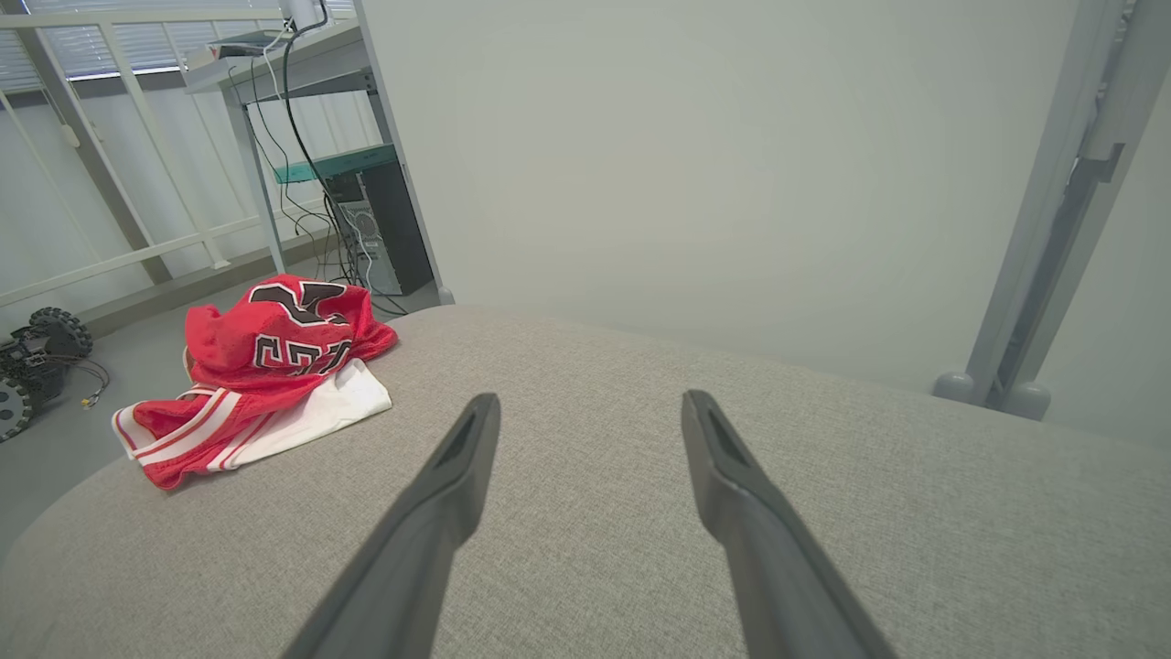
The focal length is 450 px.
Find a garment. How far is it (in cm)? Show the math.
Location: (270, 351)
Edges: (227, 311), (280, 449)
Size in the image = √((280 − 227)² + (449 − 311)²) = 148 px
Physical size ≈ 12.3 cm
Depth = focal length × physical size / size in the image = 450 × 12.3 / 148 = 37.4 cm
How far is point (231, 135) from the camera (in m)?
2.34
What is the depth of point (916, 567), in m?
0.21
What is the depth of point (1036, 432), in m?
0.29
